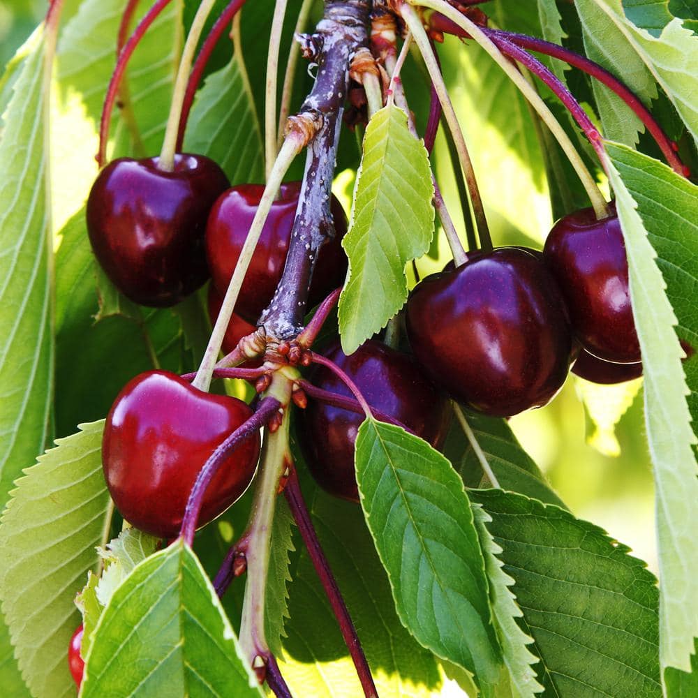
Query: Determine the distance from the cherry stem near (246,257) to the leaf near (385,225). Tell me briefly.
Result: Looks like 2 cm.
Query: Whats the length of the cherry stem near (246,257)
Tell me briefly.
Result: Roughly 4 cm.
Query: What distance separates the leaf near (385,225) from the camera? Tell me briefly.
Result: 21 cm or so.
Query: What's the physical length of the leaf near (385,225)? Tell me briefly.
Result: It measures roughly 4 cm.
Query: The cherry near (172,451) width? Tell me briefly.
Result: Probably around 2 cm.
